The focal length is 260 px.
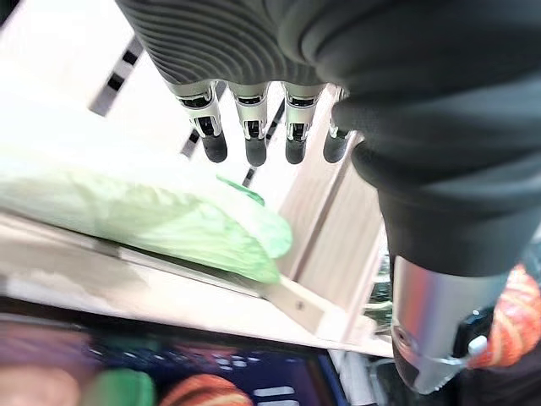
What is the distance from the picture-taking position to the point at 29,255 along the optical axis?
12.4 centimetres

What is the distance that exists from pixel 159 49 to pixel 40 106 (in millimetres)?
122

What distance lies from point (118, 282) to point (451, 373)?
0.155 metres

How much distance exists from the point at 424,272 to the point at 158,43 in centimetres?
9.2

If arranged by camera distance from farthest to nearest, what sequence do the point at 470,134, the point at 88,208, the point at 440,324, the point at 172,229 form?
the point at 172,229 → the point at 88,208 → the point at 440,324 → the point at 470,134

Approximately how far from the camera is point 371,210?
25.4 centimetres

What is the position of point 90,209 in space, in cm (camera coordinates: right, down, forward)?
(-10.8, -0.5, 15.3)

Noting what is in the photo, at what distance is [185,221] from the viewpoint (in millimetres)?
189

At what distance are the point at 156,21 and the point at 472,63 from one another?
0.227ft

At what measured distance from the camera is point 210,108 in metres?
0.131

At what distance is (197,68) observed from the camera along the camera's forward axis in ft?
0.277

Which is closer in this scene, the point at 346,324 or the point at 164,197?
the point at 164,197

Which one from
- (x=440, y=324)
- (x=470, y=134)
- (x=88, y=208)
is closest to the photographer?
(x=470, y=134)

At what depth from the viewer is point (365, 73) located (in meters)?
0.051

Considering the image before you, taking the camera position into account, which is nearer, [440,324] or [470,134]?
[470,134]

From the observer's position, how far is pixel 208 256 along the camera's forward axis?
8.54 inches

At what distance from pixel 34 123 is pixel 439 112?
0.181 meters

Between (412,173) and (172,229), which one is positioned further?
(172,229)

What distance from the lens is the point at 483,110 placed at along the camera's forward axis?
0.042 metres

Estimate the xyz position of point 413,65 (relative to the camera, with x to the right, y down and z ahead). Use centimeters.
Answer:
(2.3, -2.5, 4.4)

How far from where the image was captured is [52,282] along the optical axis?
120 mm

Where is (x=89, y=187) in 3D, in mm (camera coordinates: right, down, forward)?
(-100, -16, 142)
